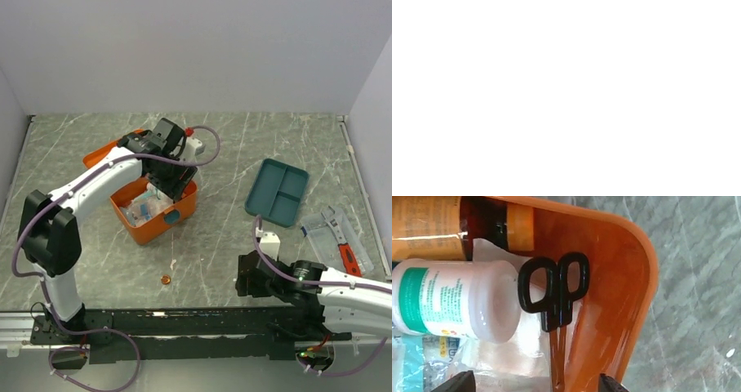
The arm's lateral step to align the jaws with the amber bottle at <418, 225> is seventy millimetres to the left.
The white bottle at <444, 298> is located sixty-nine millimetres from the end effector's fingertips.
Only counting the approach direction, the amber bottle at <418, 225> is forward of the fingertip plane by ninety-four millimetres.
